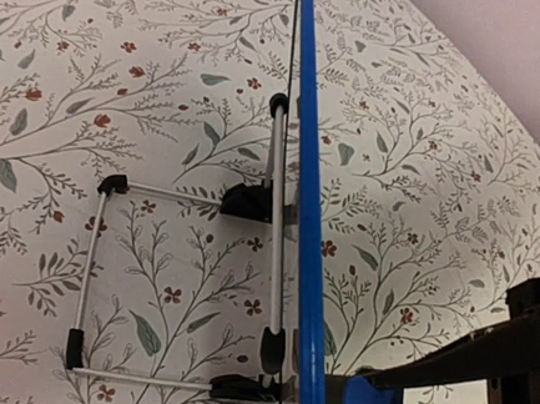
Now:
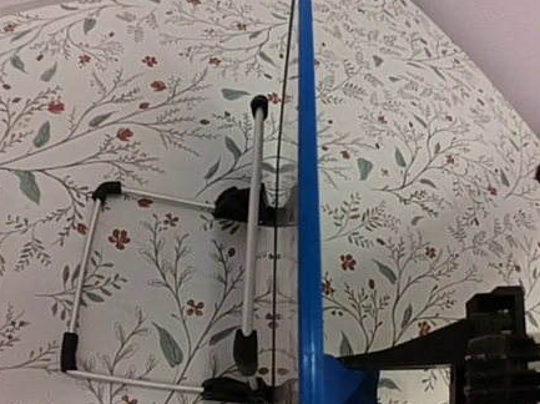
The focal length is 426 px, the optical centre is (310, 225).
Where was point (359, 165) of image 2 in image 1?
[340, 150]
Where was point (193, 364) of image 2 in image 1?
[171, 353]
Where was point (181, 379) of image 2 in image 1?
[159, 368]
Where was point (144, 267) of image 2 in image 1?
[120, 254]
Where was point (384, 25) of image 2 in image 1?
[367, 11]
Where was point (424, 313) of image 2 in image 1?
[406, 300]
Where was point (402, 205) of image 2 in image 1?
[383, 190]
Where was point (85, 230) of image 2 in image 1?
[61, 217]
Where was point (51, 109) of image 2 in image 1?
[29, 96]
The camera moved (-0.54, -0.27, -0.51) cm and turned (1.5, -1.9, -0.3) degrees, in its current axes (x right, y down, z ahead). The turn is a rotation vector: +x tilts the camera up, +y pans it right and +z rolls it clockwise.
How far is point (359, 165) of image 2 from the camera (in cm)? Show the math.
In image 1: (340, 150)
Lens distortion: small
With the camera's turn undone = (340, 150) rotated by (-1.5, 1.9, 0.3) degrees = (354, 161)
Parallax in x = 354 - 359 = -5 px, too small to triangulate
Depth by eye ≈ 45.3 cm
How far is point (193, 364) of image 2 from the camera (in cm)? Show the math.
In image 1: (171, 353)
Lens distortion: too large to triangulate
Depth by eye ≈ 28.1 cm
